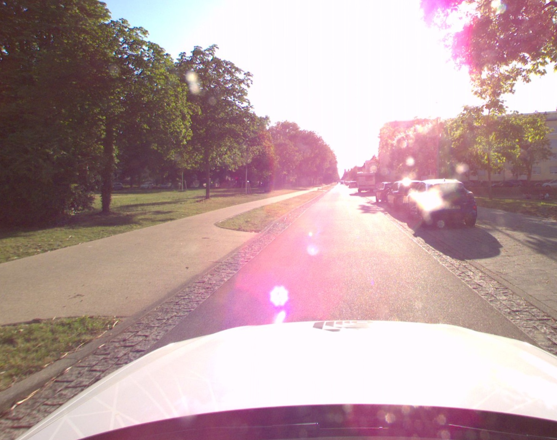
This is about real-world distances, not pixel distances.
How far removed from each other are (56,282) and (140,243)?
335 cm

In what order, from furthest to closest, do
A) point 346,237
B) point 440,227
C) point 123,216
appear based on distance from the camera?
point 123,216, point 440,227, point 346,237

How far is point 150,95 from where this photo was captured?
12672 millimetres

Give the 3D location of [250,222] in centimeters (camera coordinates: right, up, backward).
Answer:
(-87, -6, -1358)

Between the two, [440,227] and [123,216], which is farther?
[123,216]

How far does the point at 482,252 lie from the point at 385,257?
2.11 m

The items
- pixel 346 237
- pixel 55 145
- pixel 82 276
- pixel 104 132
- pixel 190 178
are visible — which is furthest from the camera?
pixel 190 178

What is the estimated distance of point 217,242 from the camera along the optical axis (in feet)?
32.2

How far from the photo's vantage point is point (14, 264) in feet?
24.6

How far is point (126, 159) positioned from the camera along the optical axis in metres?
56.9

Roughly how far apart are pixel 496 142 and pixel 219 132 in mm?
16508

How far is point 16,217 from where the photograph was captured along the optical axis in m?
11.0

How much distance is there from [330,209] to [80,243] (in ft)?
39.6

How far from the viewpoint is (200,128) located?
2264cm

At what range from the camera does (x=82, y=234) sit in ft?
35.1

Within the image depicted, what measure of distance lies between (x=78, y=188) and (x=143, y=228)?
6.75 ft

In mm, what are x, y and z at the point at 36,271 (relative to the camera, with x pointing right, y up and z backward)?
(-3879, -788, -6968)

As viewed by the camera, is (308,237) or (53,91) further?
(53,91)

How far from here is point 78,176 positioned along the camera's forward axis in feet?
37.5

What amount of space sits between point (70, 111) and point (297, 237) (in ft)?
28.4

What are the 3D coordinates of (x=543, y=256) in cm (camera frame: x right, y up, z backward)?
(510, -71, -645)

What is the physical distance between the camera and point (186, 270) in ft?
23.2

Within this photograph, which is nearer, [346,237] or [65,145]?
[346,237]
